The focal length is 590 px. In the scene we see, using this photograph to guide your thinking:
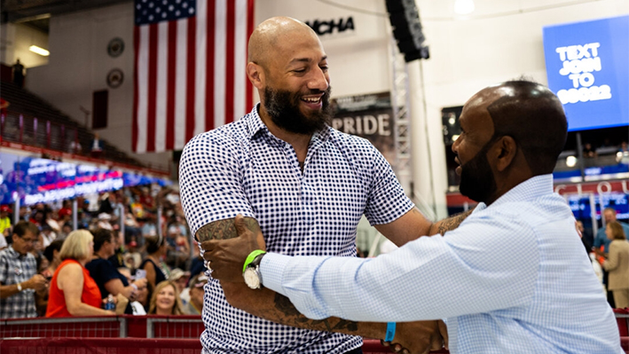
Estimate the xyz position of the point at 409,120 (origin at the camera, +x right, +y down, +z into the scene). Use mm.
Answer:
(2148, -1285, 13312)

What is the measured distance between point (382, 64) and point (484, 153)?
13.9 meters

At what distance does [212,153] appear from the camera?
64.3 inches

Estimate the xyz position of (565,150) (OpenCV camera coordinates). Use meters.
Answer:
(5.74, -0.61, 13.45)

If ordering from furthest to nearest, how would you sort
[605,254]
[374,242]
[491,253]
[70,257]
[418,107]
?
[418,107] → [374,242] → [605,254] → [70,257] → [491,253]

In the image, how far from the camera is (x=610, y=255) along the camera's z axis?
280 inches

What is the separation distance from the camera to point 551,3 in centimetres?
1313

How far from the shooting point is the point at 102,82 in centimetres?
2117

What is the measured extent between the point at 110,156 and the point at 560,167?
1447 cm

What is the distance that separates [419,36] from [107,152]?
12.6 m

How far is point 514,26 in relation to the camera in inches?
531

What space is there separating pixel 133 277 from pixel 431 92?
9.19 meters

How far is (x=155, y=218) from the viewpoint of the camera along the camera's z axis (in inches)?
576

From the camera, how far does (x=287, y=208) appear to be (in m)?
1.62

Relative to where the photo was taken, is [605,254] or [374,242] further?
[374,242]

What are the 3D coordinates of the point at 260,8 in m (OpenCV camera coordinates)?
(-1.50, -4.66, 16.28)

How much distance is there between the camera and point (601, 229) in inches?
343

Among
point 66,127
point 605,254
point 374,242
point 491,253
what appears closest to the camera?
point 491,253

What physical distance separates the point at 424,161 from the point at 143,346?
458 inches

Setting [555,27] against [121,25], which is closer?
[555,27]

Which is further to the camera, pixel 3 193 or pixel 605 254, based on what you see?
pixel 3 193

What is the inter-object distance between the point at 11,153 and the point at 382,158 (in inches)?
561

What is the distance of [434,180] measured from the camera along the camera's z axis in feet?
45.5
